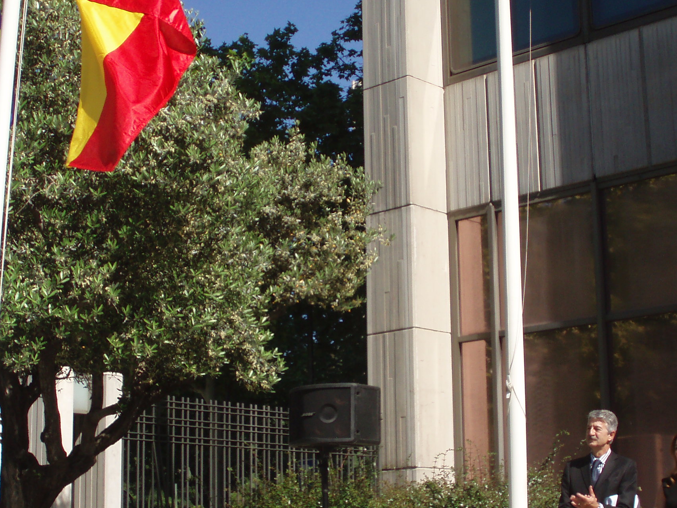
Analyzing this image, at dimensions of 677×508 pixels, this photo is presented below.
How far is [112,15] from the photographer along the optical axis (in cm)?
610

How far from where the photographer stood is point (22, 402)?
429 inches

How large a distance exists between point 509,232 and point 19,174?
443 centimetres

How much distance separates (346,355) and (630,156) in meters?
10.8

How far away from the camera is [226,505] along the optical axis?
46.7ft

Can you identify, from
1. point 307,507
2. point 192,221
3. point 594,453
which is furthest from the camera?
point 307,507

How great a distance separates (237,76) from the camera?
12.1 m

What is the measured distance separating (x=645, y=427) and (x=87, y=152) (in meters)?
10.7

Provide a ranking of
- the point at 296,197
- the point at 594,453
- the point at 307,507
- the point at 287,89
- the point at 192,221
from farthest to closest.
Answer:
the point at 287,89 → the point at 296,197 → the point at 307,507 → the point at 192,221 → the point at 594,453

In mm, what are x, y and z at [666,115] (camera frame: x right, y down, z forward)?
(4401, -1858, 15016)

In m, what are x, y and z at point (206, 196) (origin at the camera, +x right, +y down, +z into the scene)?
(-1.16, -0.50, 9.66)

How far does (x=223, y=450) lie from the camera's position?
15.1 m

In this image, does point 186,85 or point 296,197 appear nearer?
point 186,85

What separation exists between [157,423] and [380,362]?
3.62 metres

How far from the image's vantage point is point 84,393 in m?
16.1

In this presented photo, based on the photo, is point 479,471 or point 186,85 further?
point 479,471

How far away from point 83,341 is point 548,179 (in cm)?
887

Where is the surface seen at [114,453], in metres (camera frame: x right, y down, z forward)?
(-3.13, 2.80, 15.33)

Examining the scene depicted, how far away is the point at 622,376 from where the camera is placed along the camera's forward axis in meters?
15.1

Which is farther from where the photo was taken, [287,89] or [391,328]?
[287,89]

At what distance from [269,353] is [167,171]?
2.12 meters

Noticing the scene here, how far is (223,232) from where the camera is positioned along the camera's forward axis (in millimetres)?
9887

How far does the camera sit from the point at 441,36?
1781cm
